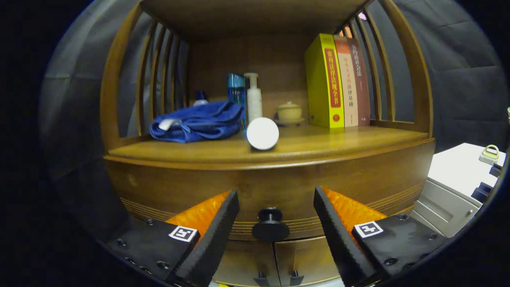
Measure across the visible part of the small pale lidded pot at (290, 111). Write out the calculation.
Real size ~ 8.5 cm
Edge pixels: (274, 115), (302, 112)
Size in the image = sqrt((302 - 274)**2 + (115 - 112)**2) = 28 px
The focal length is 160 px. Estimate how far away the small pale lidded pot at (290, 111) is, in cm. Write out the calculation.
Depth = focal length * real size / size in the image = 160 * 8.5 / 28 = 48.6 cm
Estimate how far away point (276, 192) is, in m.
0.18
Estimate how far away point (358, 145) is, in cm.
19.6
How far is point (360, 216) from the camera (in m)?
0.09
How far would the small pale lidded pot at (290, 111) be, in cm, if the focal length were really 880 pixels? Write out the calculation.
Depth = focal length * real size / size in the image = 880 * 8.5 / 28 = 267.1 cm
